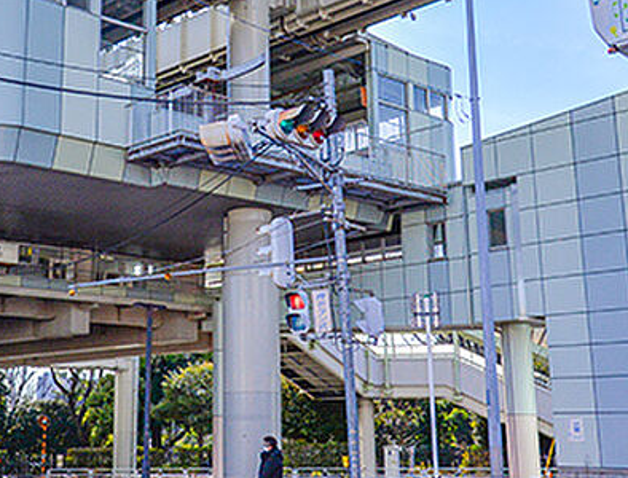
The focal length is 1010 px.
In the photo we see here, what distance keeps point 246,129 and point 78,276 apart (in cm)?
1641

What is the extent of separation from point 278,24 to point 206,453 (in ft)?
91.1

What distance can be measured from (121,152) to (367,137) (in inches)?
345

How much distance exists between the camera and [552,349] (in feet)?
90.3

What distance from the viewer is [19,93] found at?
2492 cm

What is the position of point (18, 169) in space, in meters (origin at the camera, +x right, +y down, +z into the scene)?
(-7.74, -1.79, 25.78)

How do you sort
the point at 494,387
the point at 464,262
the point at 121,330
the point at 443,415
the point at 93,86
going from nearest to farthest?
the point at 494,387
the point at 93,86
the point at 464,262
the point at 121,330
the point at 443,415

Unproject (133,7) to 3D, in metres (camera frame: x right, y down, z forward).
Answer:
(-5.19, -6.68, 28.33)

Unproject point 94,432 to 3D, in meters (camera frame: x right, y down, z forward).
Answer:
(-13.28, 11.71, 61.15)

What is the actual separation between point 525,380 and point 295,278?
12914mm

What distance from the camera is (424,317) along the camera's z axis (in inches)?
1065

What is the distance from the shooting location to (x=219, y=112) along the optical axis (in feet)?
91.3

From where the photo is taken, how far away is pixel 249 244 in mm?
29940

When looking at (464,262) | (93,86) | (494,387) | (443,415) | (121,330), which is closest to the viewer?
(494,387)

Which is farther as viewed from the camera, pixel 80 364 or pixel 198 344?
pixel 80 364

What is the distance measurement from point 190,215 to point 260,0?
7170mm

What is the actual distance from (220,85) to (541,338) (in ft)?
65.1

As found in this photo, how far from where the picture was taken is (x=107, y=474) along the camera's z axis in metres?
46.3

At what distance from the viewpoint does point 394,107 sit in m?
34.3

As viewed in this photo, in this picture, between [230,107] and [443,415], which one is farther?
[443,415]

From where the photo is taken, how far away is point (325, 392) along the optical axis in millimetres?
42606

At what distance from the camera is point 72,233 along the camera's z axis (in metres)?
33.5
